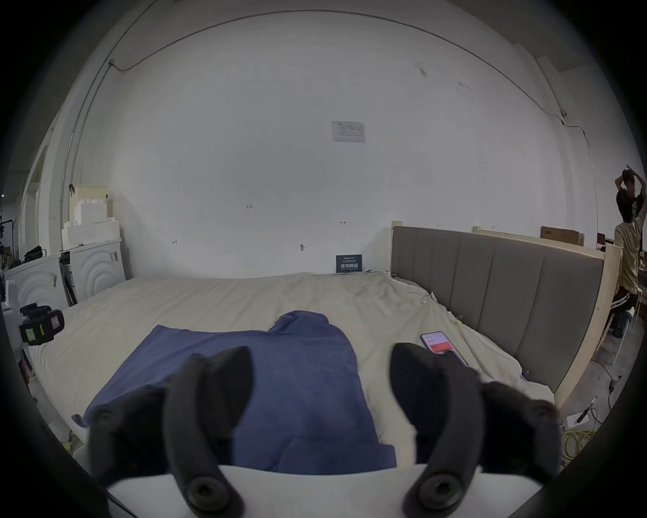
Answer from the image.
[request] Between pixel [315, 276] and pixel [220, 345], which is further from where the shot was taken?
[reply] pixel [315, 276]
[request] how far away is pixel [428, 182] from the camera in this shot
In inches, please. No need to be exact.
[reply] ~48 inches
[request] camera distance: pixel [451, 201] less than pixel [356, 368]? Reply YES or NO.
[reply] NO
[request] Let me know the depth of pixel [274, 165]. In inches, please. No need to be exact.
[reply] ~44 inches
